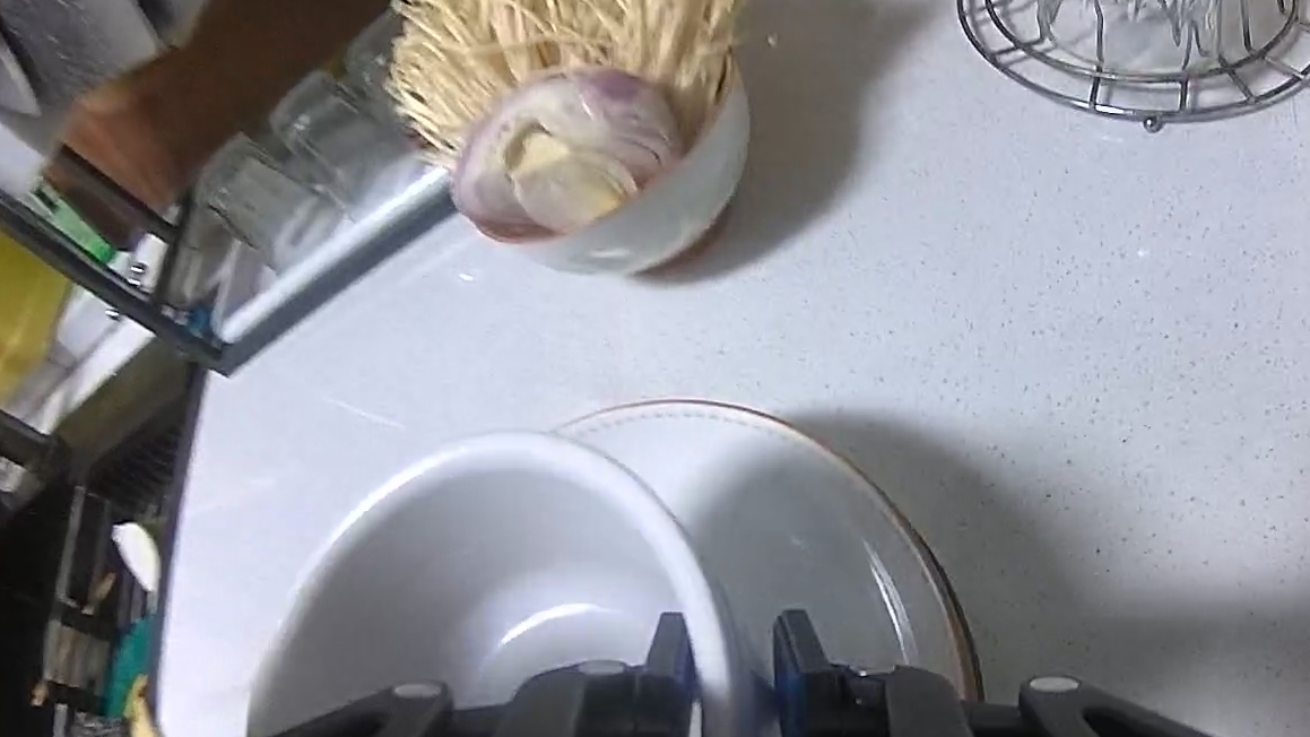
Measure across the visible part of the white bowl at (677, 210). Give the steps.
Real span ≈ 8.5 cm
Edges: (568, 271), (750, 124)
Span in the image = √((750 - 568)² + (271 - 124)²) = 234 px
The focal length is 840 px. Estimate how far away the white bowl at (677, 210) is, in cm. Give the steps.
Distance from the camera = focal length × real span / span in the image = 840 × 8.5 / 234 = 30.5 cm
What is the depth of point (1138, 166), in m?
0.26
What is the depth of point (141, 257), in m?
0.52
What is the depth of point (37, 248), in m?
0.35
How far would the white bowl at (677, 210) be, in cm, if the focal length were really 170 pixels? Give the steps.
Distance from the camera = focal length × real span / span in the image = 170 × 8.5 / 234 = 6.2 cm
